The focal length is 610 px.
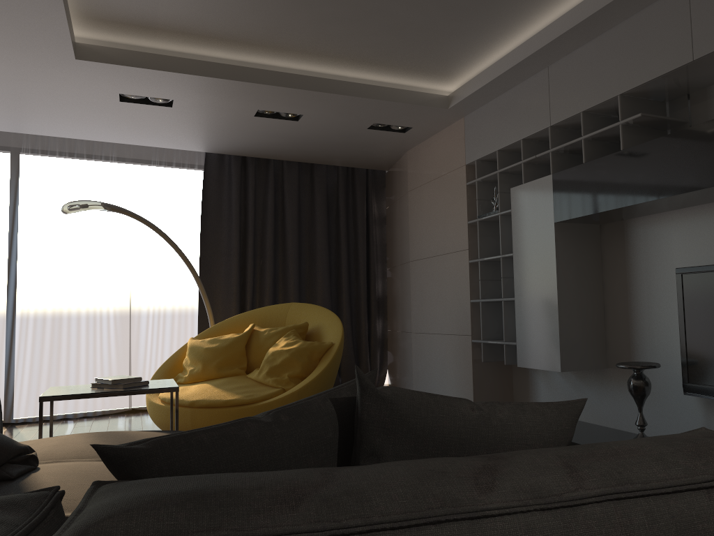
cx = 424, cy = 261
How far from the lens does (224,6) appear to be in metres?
3.54

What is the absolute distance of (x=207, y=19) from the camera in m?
3.69

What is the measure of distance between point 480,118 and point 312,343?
217cm

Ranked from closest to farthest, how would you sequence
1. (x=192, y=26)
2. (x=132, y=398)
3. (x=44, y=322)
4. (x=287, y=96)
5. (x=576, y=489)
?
(x=576, y=489)
(x=192, y=26)
(x=287, y=96)
(x=44, y=322)
(x=132, y=398)

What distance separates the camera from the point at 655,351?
3704 millimetres

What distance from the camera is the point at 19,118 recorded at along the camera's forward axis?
15.9 ft

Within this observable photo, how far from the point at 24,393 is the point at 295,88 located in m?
3.76

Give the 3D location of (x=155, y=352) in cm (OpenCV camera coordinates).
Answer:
(-265, 89, 604)

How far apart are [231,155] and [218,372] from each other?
8.56ft

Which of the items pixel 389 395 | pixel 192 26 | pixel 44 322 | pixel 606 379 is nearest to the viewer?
pixel 389 395

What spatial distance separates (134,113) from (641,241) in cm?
387

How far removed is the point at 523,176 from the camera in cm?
431

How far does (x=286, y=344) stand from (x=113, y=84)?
7.00ft

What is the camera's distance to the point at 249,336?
4.69 m

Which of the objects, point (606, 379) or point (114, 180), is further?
point (114, 180)

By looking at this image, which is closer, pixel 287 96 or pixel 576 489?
pixel 576 489

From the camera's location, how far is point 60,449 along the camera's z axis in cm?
223

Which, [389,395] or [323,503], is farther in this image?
[389,395]

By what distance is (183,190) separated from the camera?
634 cm

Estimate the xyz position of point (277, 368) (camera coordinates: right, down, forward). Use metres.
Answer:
(-1.02, 0.73, 4.24)

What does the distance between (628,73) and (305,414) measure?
9.83ft

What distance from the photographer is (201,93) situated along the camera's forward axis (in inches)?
173

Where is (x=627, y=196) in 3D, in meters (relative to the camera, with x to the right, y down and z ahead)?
(1.13, -0.36, 3.40)
